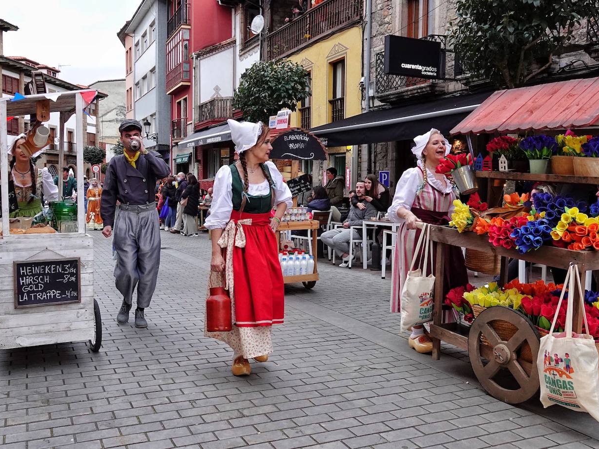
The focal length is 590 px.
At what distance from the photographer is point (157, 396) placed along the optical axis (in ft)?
12.9

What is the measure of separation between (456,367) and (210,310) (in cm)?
199

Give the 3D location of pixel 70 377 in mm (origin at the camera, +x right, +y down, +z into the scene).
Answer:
(-1645, 1104, 4316)

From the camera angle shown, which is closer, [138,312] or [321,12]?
[138,312]

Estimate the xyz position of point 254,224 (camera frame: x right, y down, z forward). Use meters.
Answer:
(-0.33, 0.00, 4.37)

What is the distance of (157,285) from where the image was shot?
8.41 metres

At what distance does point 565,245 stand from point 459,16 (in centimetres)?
573

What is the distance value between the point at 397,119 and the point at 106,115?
61163 millimetres

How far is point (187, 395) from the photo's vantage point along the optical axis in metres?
3.97

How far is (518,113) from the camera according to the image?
401 centimetres

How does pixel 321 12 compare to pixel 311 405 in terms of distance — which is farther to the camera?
pixel 321 12

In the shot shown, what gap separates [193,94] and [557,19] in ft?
77.1

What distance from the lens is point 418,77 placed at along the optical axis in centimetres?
1145

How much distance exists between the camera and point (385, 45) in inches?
430

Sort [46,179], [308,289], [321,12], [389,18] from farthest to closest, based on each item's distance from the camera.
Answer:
[321,12]
[389,18]
[308,289]
[46,179]

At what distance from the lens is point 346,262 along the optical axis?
10493 millimetres

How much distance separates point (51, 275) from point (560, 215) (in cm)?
361

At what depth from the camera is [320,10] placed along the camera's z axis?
17.1m

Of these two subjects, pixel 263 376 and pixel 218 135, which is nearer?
pixel 263 376

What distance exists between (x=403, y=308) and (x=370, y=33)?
11.1 meters

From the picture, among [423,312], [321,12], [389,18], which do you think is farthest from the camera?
[321,12]

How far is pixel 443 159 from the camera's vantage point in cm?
477

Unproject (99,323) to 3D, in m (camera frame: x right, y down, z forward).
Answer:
(-1.62, 0.80, 4.85)
